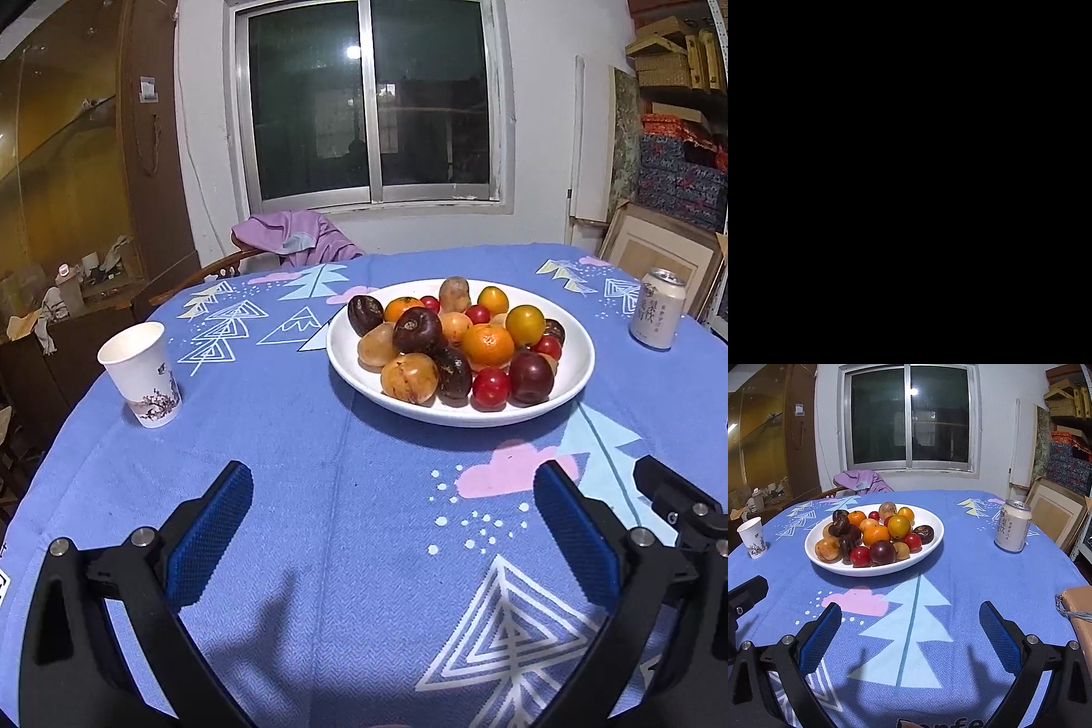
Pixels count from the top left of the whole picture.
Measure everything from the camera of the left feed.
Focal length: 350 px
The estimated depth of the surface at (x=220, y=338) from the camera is 430 mm.
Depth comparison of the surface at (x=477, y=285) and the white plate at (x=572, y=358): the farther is the surface at (x=477, y=285).
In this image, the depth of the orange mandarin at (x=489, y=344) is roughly 278 mm.
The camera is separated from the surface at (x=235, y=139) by 1160 mm.
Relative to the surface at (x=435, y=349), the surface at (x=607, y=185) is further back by 874 mm.
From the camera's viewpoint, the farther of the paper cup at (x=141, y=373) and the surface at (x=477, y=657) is the paper cup at (x=141, y=373).
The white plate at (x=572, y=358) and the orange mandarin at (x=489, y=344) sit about 94 mm from each other.
